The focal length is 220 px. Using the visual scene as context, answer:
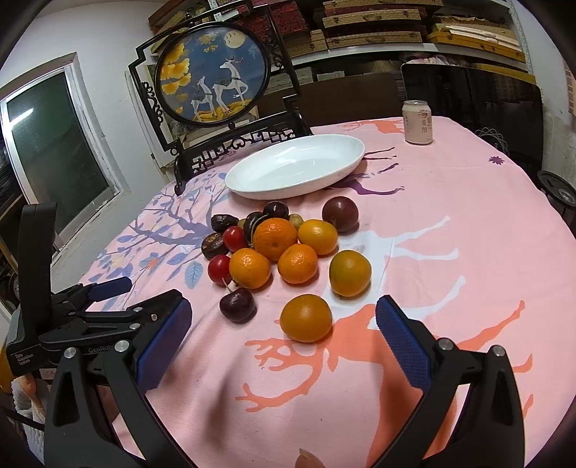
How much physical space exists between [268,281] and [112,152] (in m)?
1.427

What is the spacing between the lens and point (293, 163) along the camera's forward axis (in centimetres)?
43.4

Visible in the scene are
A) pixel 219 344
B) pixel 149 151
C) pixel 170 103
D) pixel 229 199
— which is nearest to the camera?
pixel 219 344

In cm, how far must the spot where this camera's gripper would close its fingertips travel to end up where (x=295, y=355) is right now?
5.7

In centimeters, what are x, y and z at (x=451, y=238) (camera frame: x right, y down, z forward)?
(17.0, 0.3, 17.9)

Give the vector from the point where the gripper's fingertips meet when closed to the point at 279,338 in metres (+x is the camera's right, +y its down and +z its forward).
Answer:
(-0.005, 0.047, 0.035)

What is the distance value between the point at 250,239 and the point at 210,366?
140 mm

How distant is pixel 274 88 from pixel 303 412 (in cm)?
142.1

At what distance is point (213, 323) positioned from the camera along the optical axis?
0.628 ft

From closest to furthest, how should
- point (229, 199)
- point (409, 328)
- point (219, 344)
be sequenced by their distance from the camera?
point (409, 328), point (219, 344), point (229, 199)

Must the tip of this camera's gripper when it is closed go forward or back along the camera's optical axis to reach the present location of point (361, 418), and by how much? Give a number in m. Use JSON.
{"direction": "back", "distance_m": 0.033}

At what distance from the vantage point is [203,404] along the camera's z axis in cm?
12.5

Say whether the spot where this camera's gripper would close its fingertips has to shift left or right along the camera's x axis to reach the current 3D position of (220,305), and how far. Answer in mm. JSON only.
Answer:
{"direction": "left", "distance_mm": 58}

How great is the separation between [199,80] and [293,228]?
1.635 feet

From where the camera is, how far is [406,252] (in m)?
0.189

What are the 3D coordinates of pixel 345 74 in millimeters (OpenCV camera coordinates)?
(334, -897, 970)

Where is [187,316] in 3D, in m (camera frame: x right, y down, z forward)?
(-0.054, 0.045, 0.108)

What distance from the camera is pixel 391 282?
17.2 centimetres

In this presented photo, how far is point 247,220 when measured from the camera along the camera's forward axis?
250 mm

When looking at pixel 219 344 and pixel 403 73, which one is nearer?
pixel 219 344

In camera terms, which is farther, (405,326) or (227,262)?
(227,262)

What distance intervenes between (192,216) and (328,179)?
25.5cm

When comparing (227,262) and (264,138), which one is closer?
(227,262)

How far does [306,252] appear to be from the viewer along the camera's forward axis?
0.645 ft

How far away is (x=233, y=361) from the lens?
155 millimetres

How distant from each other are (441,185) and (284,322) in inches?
10.65

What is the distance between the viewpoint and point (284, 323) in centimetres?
15.2
